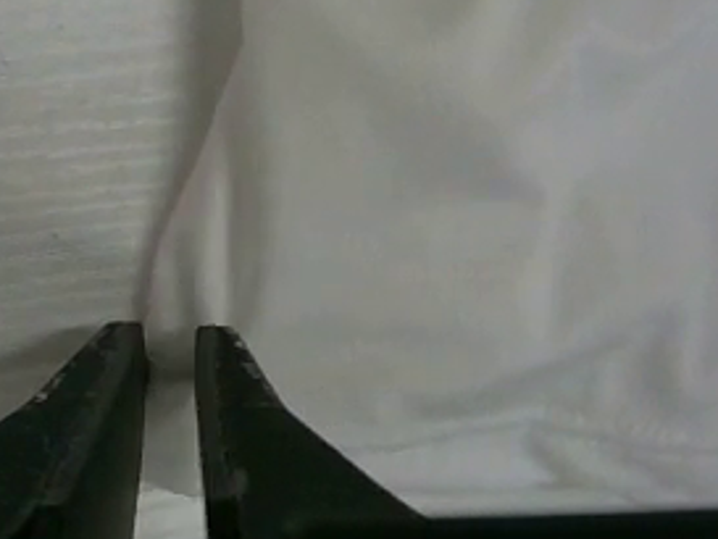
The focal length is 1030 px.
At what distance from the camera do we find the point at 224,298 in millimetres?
152

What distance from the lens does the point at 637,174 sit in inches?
7.28

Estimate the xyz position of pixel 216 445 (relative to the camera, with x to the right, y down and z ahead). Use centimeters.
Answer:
(-1.4, 1.7, 9.7)

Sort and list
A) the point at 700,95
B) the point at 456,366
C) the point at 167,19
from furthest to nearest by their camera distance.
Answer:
the point at 700,95
the point at 456,366
the point at 167,19

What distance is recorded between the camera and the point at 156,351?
15.2 cm

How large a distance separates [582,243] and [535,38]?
35 mm

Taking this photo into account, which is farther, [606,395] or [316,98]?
[606,395]

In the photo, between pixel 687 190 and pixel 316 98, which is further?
pixel 687 190

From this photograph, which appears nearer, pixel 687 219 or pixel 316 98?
pixel 316 98

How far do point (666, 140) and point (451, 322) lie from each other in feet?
0.178

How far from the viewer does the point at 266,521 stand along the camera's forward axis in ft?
0.253

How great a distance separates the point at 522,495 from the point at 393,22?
88mm

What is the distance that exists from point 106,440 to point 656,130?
0.117m

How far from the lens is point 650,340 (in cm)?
18.6

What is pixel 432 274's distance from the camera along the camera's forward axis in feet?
0.538

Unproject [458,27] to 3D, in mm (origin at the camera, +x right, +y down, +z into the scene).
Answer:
(15, -37, 161)

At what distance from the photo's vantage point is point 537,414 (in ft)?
0.596

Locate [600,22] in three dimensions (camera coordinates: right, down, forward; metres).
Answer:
(0.039, -0.041, 0.175)

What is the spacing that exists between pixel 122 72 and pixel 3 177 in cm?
2.3

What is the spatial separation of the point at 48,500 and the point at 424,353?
91 millimetres

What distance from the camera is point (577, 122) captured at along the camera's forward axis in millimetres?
174

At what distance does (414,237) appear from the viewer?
0.162 meters

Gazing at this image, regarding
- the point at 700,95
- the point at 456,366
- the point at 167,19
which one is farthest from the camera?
the point at 700,95
